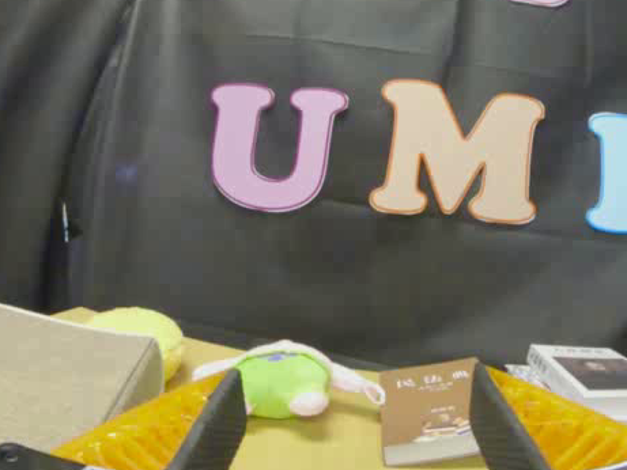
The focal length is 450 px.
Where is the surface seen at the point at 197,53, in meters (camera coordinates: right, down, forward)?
(-0.296, -0.502, 0.988)

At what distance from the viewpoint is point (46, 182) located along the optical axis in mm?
943

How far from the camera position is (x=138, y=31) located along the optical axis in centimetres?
96.8

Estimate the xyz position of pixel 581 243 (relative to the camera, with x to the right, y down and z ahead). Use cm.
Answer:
(58.9, 3.2, 86.3)

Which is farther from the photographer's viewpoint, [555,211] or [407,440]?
[555,211]

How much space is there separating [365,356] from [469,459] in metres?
0.511

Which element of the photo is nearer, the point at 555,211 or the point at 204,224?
the point at 555,211

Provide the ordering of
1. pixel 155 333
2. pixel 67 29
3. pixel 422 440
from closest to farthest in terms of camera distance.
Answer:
pixel 422 440 → pixel 155 333 → pixel 67 29

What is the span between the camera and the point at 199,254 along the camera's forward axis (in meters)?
1.023

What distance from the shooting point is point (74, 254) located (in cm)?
104.6

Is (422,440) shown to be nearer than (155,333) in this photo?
Yes

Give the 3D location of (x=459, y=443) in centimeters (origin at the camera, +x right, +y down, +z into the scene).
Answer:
(16.0, 28.3, 44.7)

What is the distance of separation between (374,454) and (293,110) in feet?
2.616

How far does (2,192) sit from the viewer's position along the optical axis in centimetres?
83.7

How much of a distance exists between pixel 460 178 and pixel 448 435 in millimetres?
630

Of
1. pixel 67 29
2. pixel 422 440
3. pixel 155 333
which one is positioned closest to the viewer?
pixel 422 440

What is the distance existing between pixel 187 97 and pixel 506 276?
87.6cm

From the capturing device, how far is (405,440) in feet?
1.522

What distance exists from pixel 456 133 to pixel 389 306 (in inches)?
18.01

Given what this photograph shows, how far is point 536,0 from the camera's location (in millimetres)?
830

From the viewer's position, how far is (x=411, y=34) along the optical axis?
0.899 meters

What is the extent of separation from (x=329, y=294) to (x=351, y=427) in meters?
0.454

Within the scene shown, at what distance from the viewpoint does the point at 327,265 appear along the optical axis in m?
0.980
